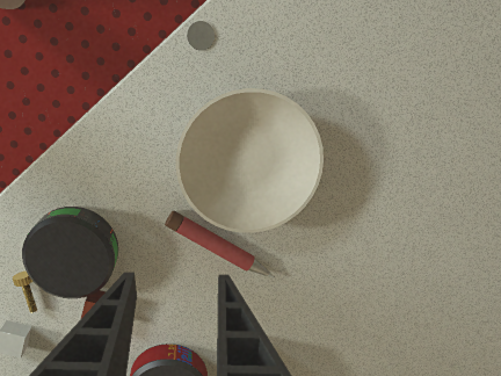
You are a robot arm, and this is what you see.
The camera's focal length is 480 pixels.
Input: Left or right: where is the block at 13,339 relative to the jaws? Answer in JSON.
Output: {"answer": "left"}
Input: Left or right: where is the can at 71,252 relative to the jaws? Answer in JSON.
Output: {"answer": "left"}
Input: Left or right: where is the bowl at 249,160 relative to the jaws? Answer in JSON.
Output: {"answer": "right"}
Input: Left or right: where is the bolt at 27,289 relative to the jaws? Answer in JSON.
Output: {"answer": "left"}
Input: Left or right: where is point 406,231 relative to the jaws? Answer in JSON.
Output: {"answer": "right"}
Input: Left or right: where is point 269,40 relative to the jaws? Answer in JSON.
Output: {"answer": "right"}
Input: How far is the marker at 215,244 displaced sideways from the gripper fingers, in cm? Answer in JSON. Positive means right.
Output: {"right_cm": 0.9}
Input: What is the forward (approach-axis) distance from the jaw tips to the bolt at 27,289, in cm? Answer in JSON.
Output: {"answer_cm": 23.2}
